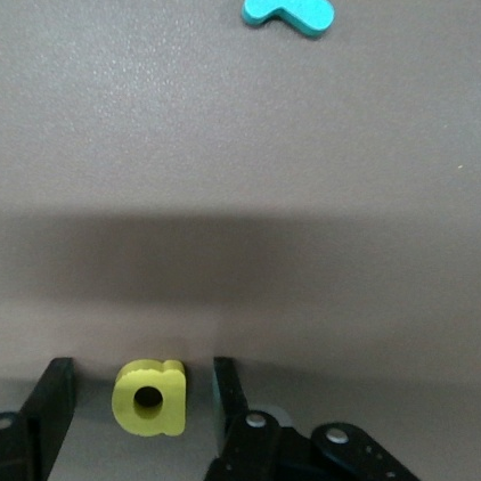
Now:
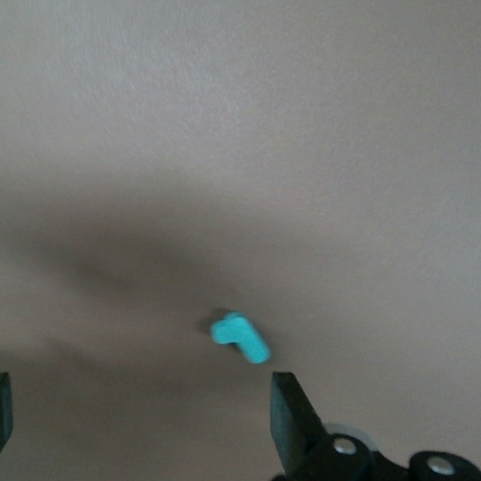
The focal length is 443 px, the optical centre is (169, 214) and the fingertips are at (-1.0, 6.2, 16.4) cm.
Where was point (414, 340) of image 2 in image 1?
out of view
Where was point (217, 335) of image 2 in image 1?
[251, 10]
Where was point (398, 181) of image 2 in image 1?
out of view
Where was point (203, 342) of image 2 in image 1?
[237, 40]
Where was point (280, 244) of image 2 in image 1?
out of view
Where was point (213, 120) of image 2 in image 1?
out of view
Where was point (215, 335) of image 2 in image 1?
[249, 11]
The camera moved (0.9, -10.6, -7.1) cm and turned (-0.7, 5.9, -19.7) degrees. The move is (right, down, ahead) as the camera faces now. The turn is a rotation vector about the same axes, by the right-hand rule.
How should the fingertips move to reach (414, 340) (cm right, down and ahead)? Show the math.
Match in image 1: out of view, so can't triangulate
Depth ≈ 21.1 cm
Right of the camera = (x − centre x) × depth / focal length = (414 − 169) × 21.1 / 443 = 11.7 cm
Down from the camera = (y − centre y) × depth / focal length = (340 − 214) × 21.1 / 443 = 6.0 cm
Offset = (right, down, depth) − fingertips = (11.7, 6.0, 21.1) − (-1.0, 6.2, 16.4) = (12.7, -0.2, 4.7) cm
Would the fingertips close on that exact spot? no
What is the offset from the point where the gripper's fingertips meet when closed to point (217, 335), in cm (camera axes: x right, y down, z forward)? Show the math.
Match in image 1: (251, 10)
Lens distortion: small
With the camera's turn undone = (251, 10) rotated by (0.7, -5.9, 19.7) degrees = (269, 39)
Shift in y = 39 − 335 = -296 px
Pixels from centre = 39 − 214 = -175 px
Depth = (focal length × move down − pixels from centre × move ahead) / shift = (443 × (-10.6) − (-175) × (-7.1)) / (-296) = (-4695.8 − 1242.5) / (-296) = -5938.3 / (-296) = 20.1 cm
Right of the camera = (x − centre x) × depth / focal length = (217 − 169) × 20.1 / 443 = 2.2 cm
Down from the camera = (y − centre y) × depth / focal length = (335 − 214) × 20.1 / 443 = 5.5 cm
Offset = (right, down, depth) − fingertips = (2.2, 5.5, 20.1) − (-1.0, 6.2, 16.4) = (3.2, -0.7, 3.7) cm
Would the fingertips close on that exact spot? no
